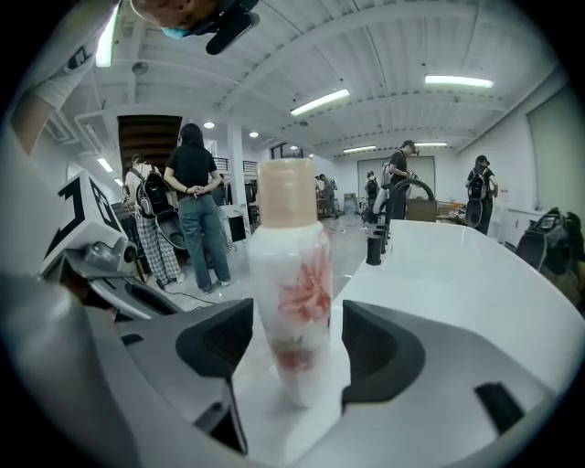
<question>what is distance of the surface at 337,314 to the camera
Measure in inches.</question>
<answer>8.7 inches</answer>
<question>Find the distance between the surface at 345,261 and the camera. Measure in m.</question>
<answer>1.672 meters</answer>
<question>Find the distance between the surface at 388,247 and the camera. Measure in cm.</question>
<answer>51.2 centimeters</answer>
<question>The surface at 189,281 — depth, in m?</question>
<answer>1.422 meters</answer>
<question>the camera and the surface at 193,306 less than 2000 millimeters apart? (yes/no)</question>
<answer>Yes</answer>
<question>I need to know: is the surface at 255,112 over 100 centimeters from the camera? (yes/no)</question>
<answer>Yes</answer>
